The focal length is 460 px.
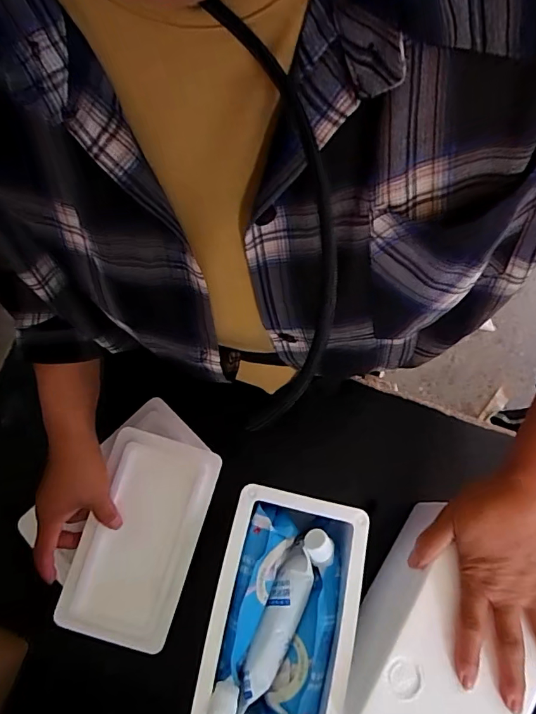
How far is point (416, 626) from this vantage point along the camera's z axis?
0.402 meters

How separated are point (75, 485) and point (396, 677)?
0.342m

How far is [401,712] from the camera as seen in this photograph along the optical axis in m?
0.382

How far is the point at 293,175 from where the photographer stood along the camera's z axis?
206 millimetres

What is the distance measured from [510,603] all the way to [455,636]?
0.055 metres

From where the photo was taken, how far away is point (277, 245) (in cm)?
25.3

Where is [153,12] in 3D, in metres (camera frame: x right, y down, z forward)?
(-0.043, -0.130, 0.175)

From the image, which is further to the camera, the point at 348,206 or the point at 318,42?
the point at 348,206

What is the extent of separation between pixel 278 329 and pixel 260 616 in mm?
285

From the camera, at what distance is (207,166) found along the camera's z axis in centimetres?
21.9

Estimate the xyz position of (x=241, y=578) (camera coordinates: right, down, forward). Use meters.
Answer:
(-0.024, 0.205, 0.429)

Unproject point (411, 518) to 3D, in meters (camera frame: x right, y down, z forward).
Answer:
(0.171, 0.192, 0.550)

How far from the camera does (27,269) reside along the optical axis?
1.084ft

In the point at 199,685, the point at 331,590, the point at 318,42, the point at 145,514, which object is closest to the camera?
the point at 318,42

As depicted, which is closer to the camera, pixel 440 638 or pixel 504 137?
pixel 504 137

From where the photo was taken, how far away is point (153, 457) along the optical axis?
527mm

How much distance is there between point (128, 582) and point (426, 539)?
0.319 metres

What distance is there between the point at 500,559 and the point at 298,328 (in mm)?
270

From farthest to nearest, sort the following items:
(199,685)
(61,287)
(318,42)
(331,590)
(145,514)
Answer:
(145,514)
(331,590)
(199,685)
(61,287)
(318,42)

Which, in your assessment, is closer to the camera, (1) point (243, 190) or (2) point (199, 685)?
(1) point (243, 190)

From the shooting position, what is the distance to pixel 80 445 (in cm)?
46.3

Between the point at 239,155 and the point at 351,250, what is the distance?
0.242 feet

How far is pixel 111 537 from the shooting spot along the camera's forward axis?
51.0 centimetres
